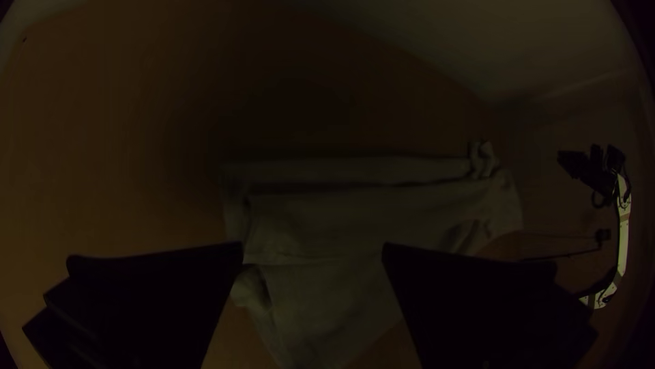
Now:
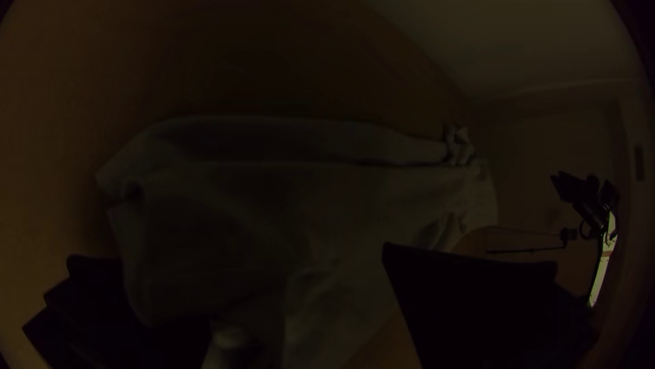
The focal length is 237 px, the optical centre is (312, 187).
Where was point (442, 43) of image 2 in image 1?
[458, 69]
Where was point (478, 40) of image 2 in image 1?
[490, 60]
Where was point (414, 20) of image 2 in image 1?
[429, 54]
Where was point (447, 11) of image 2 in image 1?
[457, 42]
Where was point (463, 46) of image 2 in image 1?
[478, 67]
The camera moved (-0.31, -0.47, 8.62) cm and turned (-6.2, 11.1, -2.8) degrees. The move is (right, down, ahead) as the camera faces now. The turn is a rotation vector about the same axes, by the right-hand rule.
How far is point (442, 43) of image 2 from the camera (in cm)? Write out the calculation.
In image 1: (458, 69)
Lens distortion: too large to triangulate
Depth ≈ 42.0 cm
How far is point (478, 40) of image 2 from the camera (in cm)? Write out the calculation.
In image 1: (490, 60)
Lens distortion: too large to triangulate
Depth ≈ 38.2 cm
